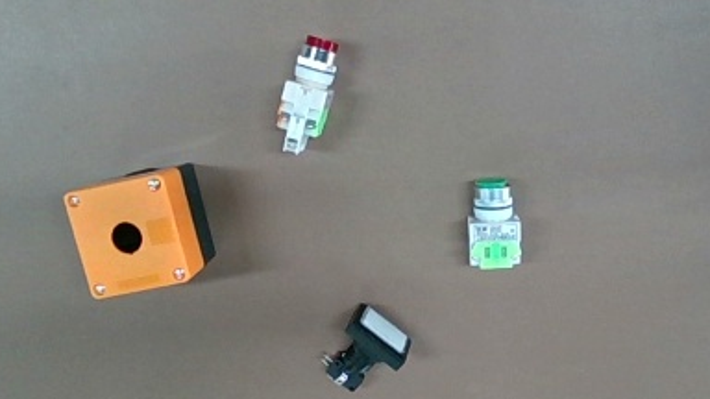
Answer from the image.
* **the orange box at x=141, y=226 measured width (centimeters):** 9.1
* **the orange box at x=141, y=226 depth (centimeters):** 48.4
